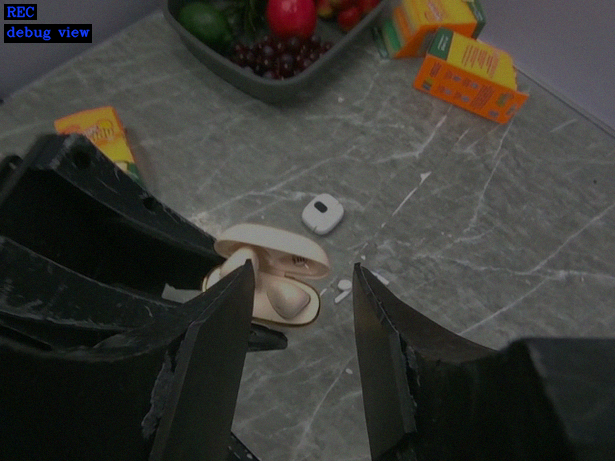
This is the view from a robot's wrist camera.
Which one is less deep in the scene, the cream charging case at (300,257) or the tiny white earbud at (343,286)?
the cream charging case
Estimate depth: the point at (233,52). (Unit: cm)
about 55.9cm
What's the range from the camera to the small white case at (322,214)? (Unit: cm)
about 48.8cm
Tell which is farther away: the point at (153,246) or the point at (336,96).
the point at (336,96)
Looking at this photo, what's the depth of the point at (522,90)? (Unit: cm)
about 64.8cm
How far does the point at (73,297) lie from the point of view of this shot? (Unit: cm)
about 13.5cm
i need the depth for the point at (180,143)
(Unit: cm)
about 52.9cm
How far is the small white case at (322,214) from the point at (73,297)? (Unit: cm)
about 36.8cm
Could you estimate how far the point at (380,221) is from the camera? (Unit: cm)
about 52.1cm
